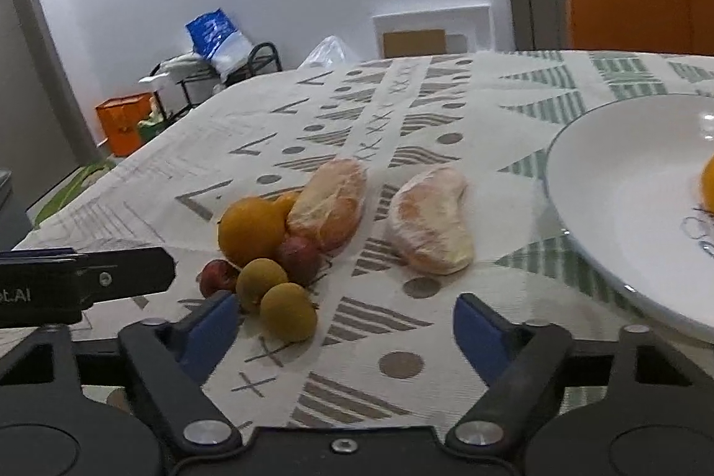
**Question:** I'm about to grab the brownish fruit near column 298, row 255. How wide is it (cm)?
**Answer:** 2.4 centimetres

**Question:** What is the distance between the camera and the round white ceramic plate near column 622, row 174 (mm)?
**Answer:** 233 millimetres

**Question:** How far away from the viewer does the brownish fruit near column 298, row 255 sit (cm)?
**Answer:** 23.3 centimetres

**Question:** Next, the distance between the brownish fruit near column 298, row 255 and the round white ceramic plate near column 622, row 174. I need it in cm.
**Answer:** 18.8 centimetres

